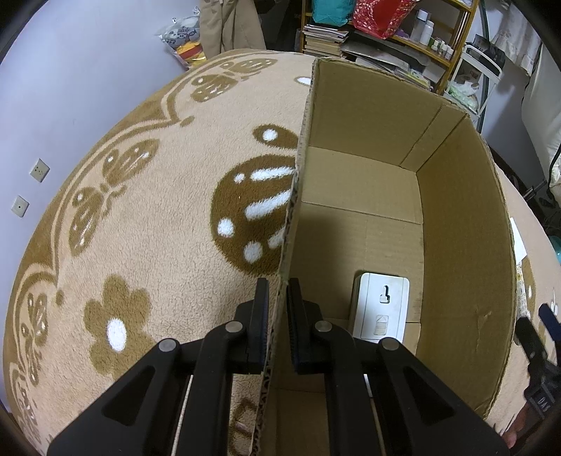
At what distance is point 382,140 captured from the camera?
18.0 centimetres

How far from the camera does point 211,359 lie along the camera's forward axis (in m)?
0.06

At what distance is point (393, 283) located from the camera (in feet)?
0.50

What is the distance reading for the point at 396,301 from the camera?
0.488 feet

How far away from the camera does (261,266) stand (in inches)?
6.93

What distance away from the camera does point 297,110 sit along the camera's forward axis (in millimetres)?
247

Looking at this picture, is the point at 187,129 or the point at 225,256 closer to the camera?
the point at 225,256

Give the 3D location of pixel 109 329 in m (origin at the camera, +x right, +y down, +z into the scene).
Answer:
(-0.170, 0.101, 0.152)

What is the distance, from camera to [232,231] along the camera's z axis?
0.615ft

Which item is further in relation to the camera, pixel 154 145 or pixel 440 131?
pixel 154 145

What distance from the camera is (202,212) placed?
0.640ft

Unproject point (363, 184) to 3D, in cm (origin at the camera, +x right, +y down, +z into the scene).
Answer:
(8.4, -4.4, 19.9)

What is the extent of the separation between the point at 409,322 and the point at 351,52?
3.355 ft

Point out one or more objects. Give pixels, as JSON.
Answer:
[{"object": "cardboard box", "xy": [466, 246]}]

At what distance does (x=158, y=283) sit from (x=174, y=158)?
0.14m

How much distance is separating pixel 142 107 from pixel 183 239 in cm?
30.2

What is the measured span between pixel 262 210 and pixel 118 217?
0.550 feet

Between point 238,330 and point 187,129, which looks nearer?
point 238,330
